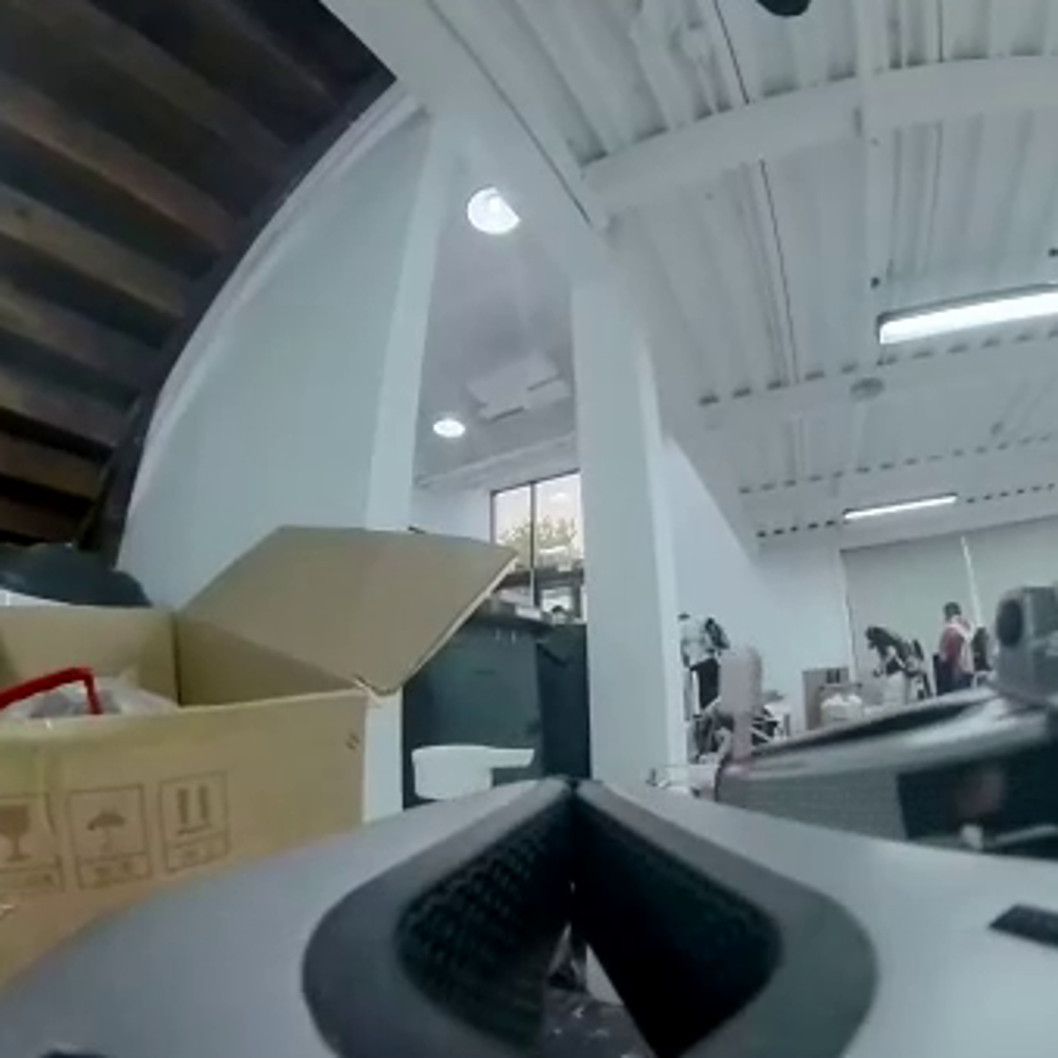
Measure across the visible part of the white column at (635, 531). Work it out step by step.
True size ~ 26.4 cm
Opposite edges: (585, 534), (669, 530)
Size in the image = sqrt((669 - 585)**2 + (534 - 530)**2) = 84 px
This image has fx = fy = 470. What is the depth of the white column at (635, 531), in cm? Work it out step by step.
Depth = focal length * true size / size in the image = 470 * 26.4 / 84 = 147.7 cm
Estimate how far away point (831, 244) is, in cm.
171.4
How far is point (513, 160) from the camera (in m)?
1.207
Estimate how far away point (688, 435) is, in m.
3.101
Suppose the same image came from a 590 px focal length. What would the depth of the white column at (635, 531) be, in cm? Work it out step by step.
Depth = focal length * true size / size in the image = 590 * 26.4 / 84 = 185.4 cm
